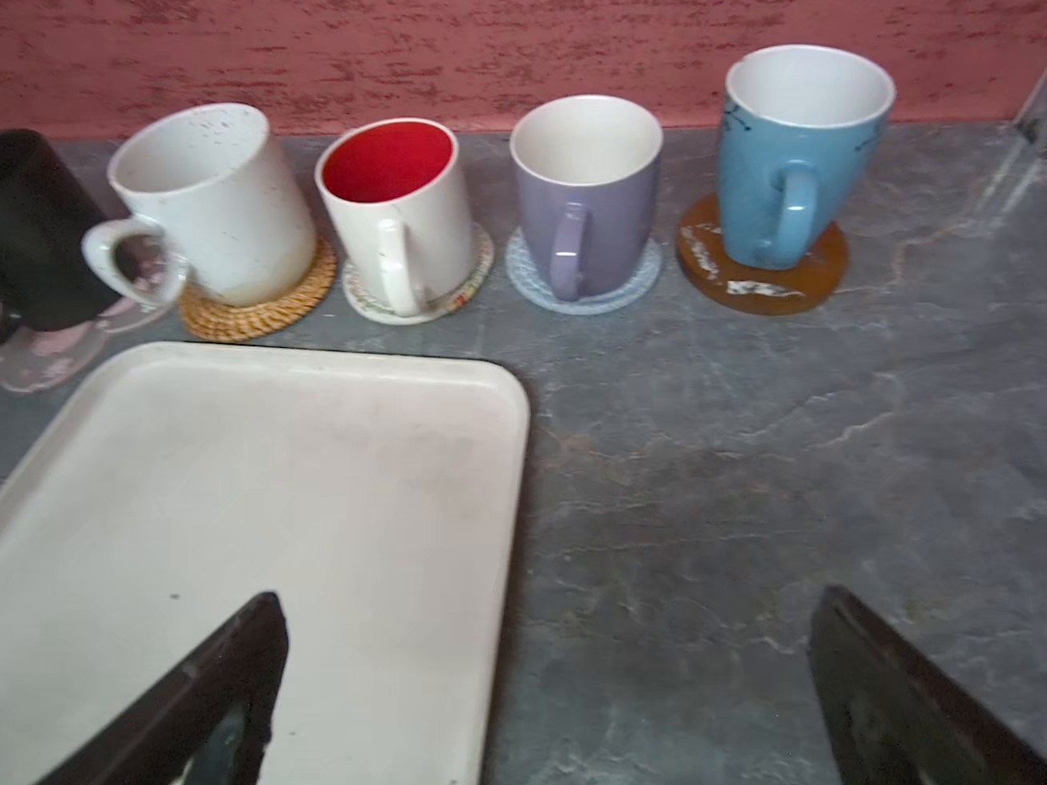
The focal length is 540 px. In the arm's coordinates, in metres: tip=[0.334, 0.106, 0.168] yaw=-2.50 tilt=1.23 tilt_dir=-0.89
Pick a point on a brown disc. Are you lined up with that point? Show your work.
Brown disc: at (761, 287)
Spot straight below the gripper: (575, 756)
Offset right in the image ≈ 0.128 m
Offset up in the image ≈ 0.215 m
Image right, in the arm's axes = (cos(yaw), sin(yaw)) = (cos(-2.50), sin(-2.50)) = (-0.801, -0.598)
Image up, in the arm's axes = (-sin(yaw), cos(yaw)) = (0.598, -0.801)
Move = offset right × image right + offset up × image up = 0.128 × (-0.801, -0.598) + 0.215 × (0.598, -0.801) = (0.026, -0.249) m
New position = tip + move = (0.334, 0.106) + (0.026, -0.249) = (0.360, -0.143) m
Distance to move = √(0.026² + (-0.249)²) = 0.250 m
Lined up (within 0.02 m)? 0.250 ≥ 0.02, so no
